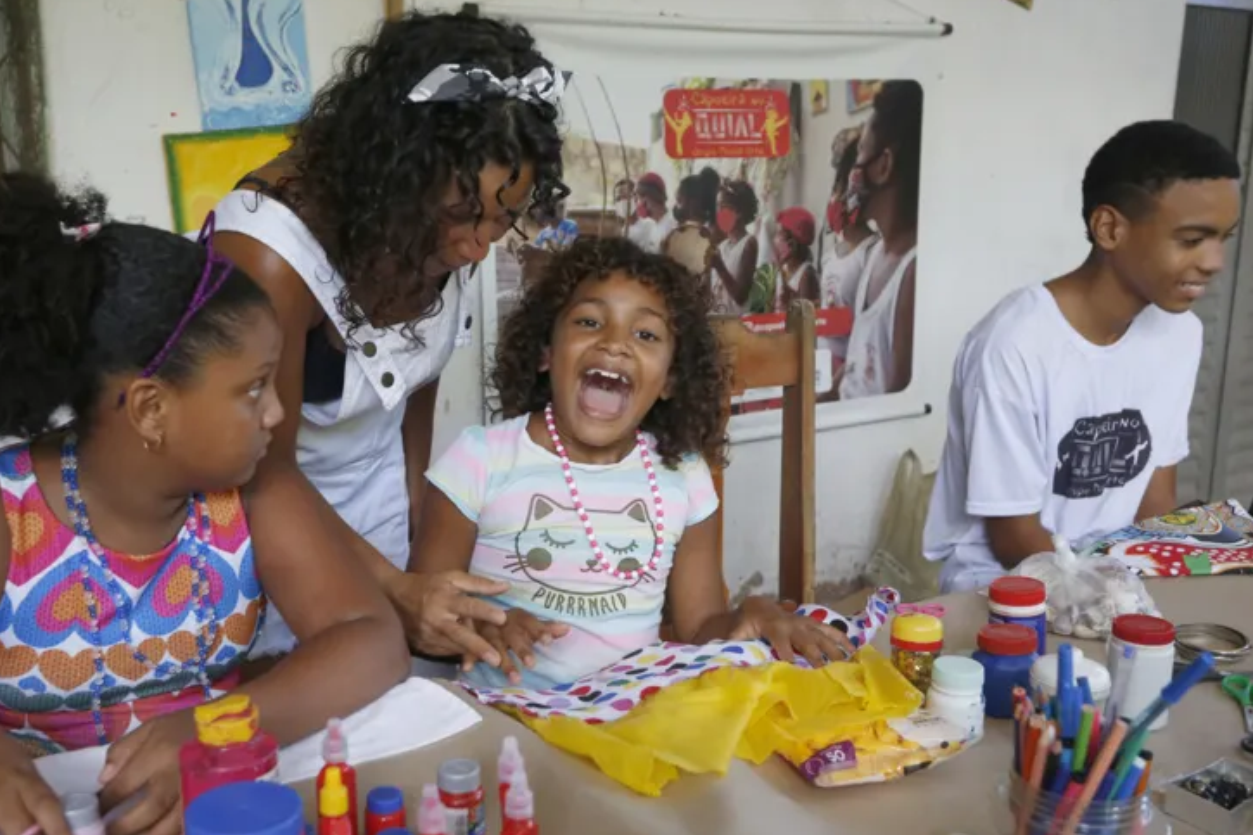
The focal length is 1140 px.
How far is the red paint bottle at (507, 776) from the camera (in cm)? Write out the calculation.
Edges: (504, 737), (504, 816)
Real span ≈ 6.6 cm
Span in the image = 816 − 737 = 79 px
Depth = focal length × real span / span in the image = 1140 × 6.6 / 79 = 95.2 cm
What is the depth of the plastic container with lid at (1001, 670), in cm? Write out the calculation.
Edges: (1013, 623), (991, 717)
Real span ≈ 11.1 cm
Span in the image = √((1013 − 991)² + (717 − 623)²) = 97 px
Depth = focal length × real span / span in the image = 1140 × 11.1 / 97 = 130.5 cm
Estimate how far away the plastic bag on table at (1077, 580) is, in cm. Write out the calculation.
Edges: (1011, 571), (1160, 616)
Real span ≈ 20.8 cm
Span in the image = √((1160 − 1011)² + (616 − 571)²) = 156 px
Depth = focal length × real span / span in the image = 1140 × 20.8 / 156 = 152.0 cm
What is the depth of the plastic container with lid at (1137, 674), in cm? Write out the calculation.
Edges: (1134, 613), (1133, 720)
Real span ≈ 11.8 cm
Span in the image = √((1134 − 1133)² + (720 − 613)²) = 107 px
Depth = focal length × real span / span in the image = 1140 × 11.8 / 107 = 125.7 cm
